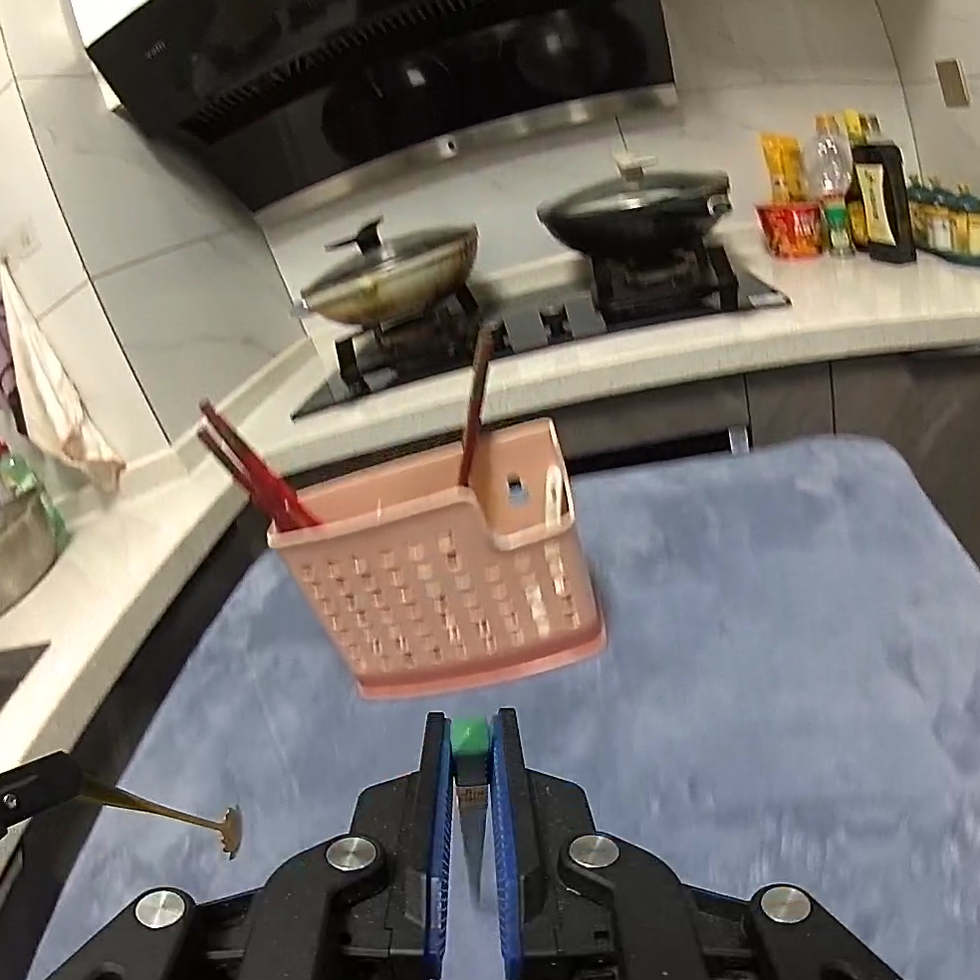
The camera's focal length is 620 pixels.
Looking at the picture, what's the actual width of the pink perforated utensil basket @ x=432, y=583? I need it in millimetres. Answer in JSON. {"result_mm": 179}
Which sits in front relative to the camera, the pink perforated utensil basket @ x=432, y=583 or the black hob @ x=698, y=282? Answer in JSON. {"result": "pink perforated utensil basket"}
